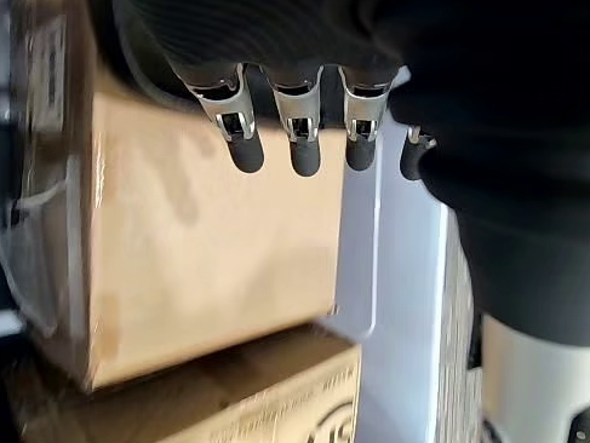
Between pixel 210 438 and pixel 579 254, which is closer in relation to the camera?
pixel 579 254

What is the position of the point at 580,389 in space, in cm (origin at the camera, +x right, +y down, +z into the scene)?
(4.5, 2.7, 5.5)

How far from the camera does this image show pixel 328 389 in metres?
0.413

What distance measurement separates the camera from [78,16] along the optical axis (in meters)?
0.284

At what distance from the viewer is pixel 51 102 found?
319 millimetres

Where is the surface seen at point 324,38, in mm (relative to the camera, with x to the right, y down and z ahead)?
(6, -38, 83)

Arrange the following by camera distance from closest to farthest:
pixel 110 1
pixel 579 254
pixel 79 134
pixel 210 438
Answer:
pixel 579 254, pixel 110 1, pixel 79 134, pixel 210 438

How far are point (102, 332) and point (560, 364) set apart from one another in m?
0.308

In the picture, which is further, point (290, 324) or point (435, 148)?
point (290, 324)

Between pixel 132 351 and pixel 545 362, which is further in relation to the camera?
pixel 132 351

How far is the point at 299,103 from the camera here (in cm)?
15.4

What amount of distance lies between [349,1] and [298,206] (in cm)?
34.8

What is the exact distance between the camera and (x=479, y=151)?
5.7 cm

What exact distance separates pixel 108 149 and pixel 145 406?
21.3cm

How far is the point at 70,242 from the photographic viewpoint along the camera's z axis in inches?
11.62

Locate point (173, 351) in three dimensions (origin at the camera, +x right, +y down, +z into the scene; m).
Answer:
(-0.105, 0.114, 0.333)

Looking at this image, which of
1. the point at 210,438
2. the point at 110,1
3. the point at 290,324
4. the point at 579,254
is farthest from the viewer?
the point at 290,324

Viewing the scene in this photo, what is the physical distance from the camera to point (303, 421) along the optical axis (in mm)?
392

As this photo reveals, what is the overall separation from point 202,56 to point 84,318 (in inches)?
10.22

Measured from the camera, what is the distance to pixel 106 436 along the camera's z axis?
29.2 centimetres

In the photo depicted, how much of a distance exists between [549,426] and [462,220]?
38 mm

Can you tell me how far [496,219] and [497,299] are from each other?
0.015 metres

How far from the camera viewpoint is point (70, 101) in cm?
29.5
